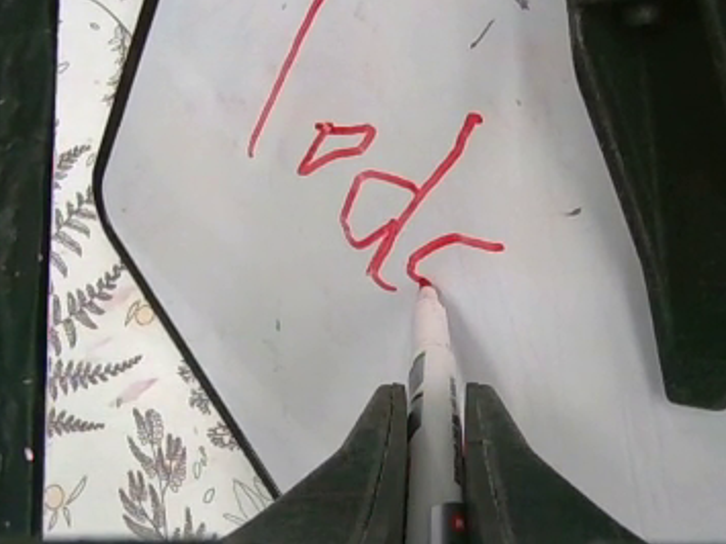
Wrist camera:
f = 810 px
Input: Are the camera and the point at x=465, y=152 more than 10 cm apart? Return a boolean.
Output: true
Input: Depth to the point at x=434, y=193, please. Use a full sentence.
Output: The camera sees the point at x=434, y=193 at a depth of 18.4 cm.
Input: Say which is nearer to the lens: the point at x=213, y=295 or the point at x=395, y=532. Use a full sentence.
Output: Checking the point at x=213, y=295 against the point at x=395, y=532, the one with less depth is the point at x=395, y=532.
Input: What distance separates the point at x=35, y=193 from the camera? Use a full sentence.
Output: From where the picture was taken, the point at x=35, y=193 is about 33.3 cm away.
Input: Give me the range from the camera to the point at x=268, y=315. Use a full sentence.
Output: The point at x=268, y=315 lies at roughly 24.8 cm from the camera.
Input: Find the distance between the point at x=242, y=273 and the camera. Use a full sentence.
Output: Looking through the camera, the point at x=242, y=273 is about 25.3 cm away.
